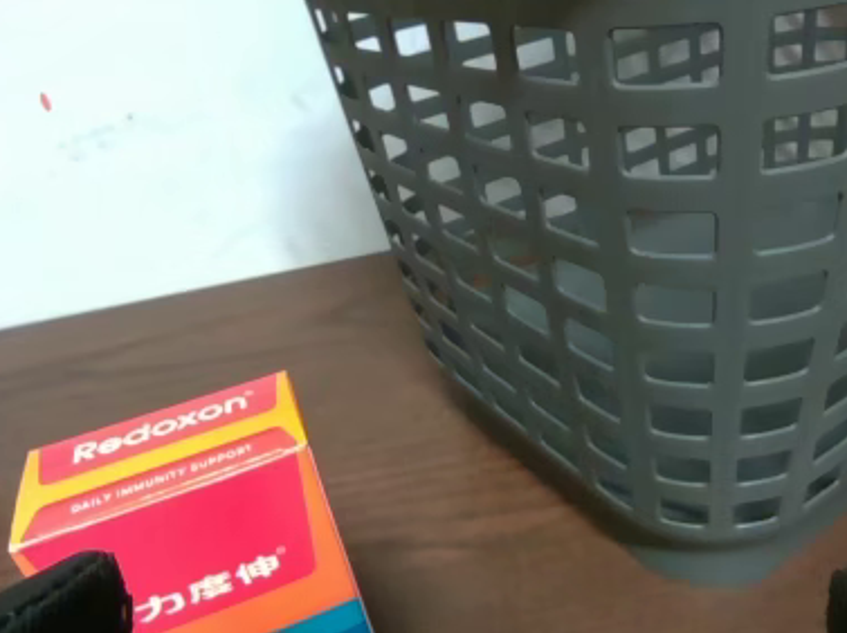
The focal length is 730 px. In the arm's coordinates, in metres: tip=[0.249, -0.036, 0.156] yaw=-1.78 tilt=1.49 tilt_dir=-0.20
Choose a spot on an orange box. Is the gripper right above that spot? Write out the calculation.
Orange box: pixel (183, 490)
Going straight down, the gripper lands: below the picture
Error right in the picture ≈ -0.072 m
Error up in the picture ≈ 0.061 m
Picture right, in the arm's axes = (cos(yaw), sin(yaw)) = (cos(-1.78), sin(-1.78)) = (-0.208, -0.978)
Picture up, in the arm's axes = (-sin(yaw), cos(yaw)) = (0.978, -0.208)
Move = error right · picture right + error up · picture up = -0.072 · (-0.208, -0.978) + 0.061 · (0.978, -0.208) = (0.075, 0.058) m
Goal = tip + move = (0.249, -0.036) + (0.075, 0.058) = (0.324, 0.022) m
Distance to move = √(0.075² + 0.058²) = 0.095 m
Lined up (within 0.02 m)? 0.095 ≥ 0.02, so no
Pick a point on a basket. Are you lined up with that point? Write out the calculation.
Basket: pixel (836, 239)
Going straight down, the gripper lands: below the picture
Error right in the picture ≈ 0.087 m
Error up in the picture ≈ 0.099 m
Picture right, in the arm's axes = (cos(yaw), sin(yaw)) = (cos(-1.78), sin(-1.78)) = (-0.208, -0.978)
Picture up, in the arm's axes = (-sin(yaw), cos(yaw)) = (0.978, -0.208)
Move = error right · picture right + error up · picture up = 0.087 · (-0.208, -0.978) + 0.099 · (0.978, -0.208) = (0.079, -0.106) m
Goal = tip + move = (0.249, -0.036) + (0.079, -0.106) = (0.328, -0.142) m
Distance to move = √(0.079² + (-0.106)²) = 0.132 m
Lined up (within 0.02 m)? 0.132 ≥ 0.02, so no
